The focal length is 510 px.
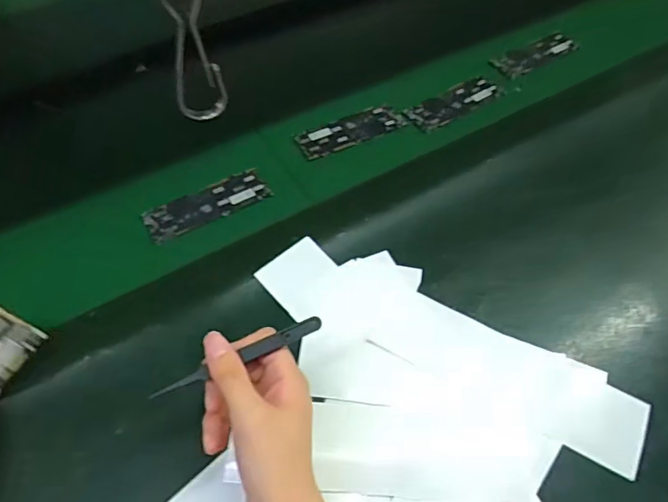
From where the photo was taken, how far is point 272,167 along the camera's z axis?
53.2 centimetres

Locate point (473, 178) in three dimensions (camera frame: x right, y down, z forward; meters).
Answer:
(0.145, -0.075, 0.528)

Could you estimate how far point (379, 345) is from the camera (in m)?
0.421

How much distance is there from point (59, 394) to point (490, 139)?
1.550ft

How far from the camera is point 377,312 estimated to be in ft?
1.434

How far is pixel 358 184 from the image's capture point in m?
0.524

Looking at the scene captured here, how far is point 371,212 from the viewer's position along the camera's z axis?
50.5cm

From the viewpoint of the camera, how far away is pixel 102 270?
466 mm

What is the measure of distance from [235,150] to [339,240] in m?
0.162

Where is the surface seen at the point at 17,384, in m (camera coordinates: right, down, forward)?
(-0.236, 0.100, 0.381)

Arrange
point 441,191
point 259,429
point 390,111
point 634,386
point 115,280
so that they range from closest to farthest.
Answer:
point 259,429
point 634,386
point 115,280
point 441,191
point 390,111

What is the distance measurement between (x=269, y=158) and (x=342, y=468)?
31.5 cm

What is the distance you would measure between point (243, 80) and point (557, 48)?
0.545 meters

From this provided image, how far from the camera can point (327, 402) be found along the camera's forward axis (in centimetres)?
40.1

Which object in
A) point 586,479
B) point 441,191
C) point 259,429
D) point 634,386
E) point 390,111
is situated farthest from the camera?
point 390,111

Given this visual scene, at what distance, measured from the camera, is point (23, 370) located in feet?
1.267

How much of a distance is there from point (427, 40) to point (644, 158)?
377 mm

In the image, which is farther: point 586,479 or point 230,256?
point 230,256

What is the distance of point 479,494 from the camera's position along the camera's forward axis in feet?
1.184

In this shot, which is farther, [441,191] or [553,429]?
[441,191]

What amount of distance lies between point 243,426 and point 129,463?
144 mm

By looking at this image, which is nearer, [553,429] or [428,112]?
[553,429]

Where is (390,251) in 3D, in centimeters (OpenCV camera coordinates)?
(5.3, 0.0, 47.6)
